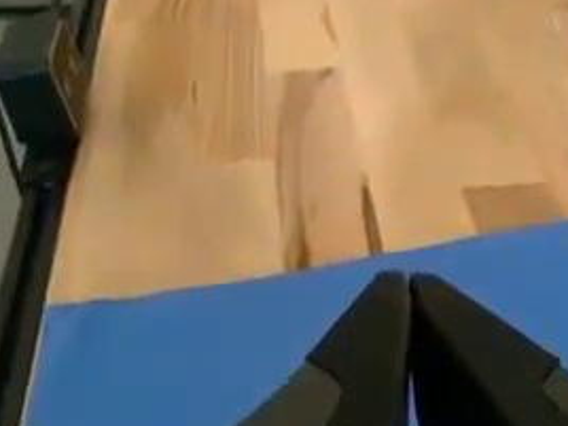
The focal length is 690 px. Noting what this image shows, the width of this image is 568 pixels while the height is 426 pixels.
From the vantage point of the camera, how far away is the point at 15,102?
319mm

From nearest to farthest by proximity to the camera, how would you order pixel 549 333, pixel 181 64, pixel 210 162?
pixel 549 333 → pixel 210 162 → pixel 181 64

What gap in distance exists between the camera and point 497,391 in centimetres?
6.6

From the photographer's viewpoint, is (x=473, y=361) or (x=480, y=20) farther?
(x=480, y=20)

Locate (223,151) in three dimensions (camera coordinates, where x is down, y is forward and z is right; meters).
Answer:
(-0.031, 0.348, -0.029)

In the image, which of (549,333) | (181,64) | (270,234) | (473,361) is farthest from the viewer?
(181,64)

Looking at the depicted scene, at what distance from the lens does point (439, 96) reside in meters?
0.373

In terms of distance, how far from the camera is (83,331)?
279 mm

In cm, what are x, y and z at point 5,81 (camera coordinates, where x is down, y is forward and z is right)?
(-5.8, 31.3, -12.2)

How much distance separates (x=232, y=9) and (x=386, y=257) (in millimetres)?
224

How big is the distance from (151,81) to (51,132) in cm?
7.8

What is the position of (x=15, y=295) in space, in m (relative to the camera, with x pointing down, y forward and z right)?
(0.034, 0.294, -0.109)

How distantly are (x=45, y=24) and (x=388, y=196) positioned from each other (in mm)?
186

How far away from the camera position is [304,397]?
0.216 feet

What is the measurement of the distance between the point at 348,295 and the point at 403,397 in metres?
0.220

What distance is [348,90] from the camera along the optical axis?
0.381 m

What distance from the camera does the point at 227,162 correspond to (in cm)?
34.3

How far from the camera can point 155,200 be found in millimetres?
328

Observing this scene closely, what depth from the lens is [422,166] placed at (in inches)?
13.19

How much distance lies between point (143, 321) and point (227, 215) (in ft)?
0.209

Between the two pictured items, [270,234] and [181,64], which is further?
[181,64]

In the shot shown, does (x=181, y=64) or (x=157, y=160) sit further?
(x=181, y=64)

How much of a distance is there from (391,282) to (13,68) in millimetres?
266
